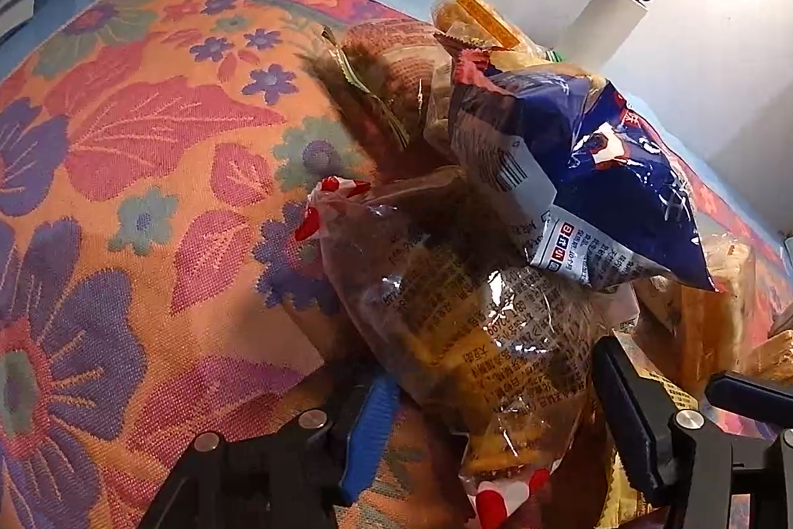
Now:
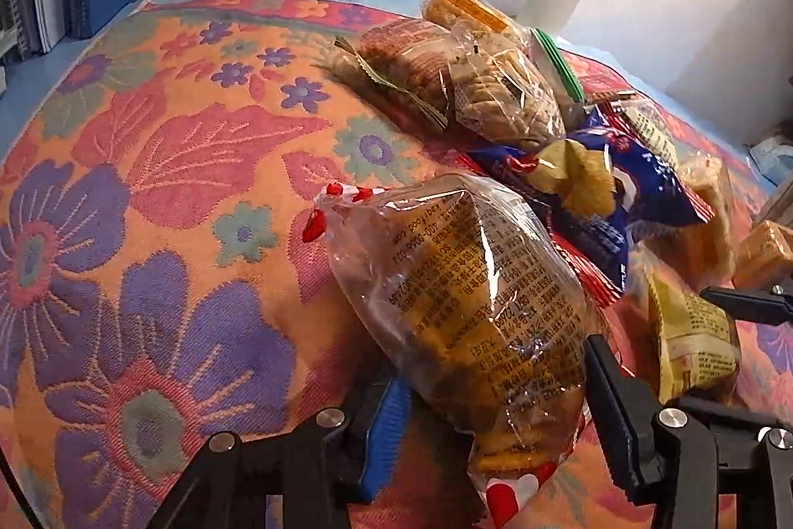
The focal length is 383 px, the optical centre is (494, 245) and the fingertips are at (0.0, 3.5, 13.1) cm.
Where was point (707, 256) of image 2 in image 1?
[706, 364]
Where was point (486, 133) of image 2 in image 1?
[455, 158]
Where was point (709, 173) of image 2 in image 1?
[730, 263]
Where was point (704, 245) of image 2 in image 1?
[706, 349]
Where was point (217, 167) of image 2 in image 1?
[150, 143]
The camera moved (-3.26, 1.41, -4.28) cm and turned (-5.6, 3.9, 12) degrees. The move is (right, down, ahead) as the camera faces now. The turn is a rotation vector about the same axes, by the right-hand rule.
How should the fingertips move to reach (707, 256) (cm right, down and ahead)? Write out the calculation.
Match in image 1: (706, 364)
Lens distortion: too large to triangulate
Depth ≈ 21.9 cm
Right of the camera ≈ 13.7 cm
Down from the camera ≈ 0.7 cm
Offset = (right, down, depth) − fingertips = (13.7, 0.7, 21.9) − (0.0, 3.5, 13.1) = (13.7, -2.8, 8.8) cm
If I closed now, would that point be between the fingertips? no
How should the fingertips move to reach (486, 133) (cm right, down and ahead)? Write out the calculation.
Match in image 1: (455, 158)
Lens distortion: small
With the camera's turn undone = (455, 158) rotated by (5.6, -3.9, -12) degrees = (405, 130)
Parallax in x = 405 − 486 = -81 px
Pixels from centre = 405 − 494 = -89 px
Depth = (focal length × move right − pixels from centre × move ahead) / parallax = (383 × (-3.26) − (-89) × (-4.28)) / (-81) = (-1248.58 − 380.92) / (-81) = -1629.5 / (-81) = 20.1 cm
Right of the camera = (x − centre x) × depth / focal length = (486 − 494) × 20.1 / 383 = -0.4 cm
Down from the camera = (y − centre y) × depth / focal length = (133 − 245) × 20.1 / 383 = -5.9 cm
Offset = (right, down, depth) − fingertips = (-0.4, -5.9, 20.1) − (0.0, 3.5, 13.1) = (-0.4, -9.4, 7.0) cm
If I closed now, would that point be between the fingertips? no
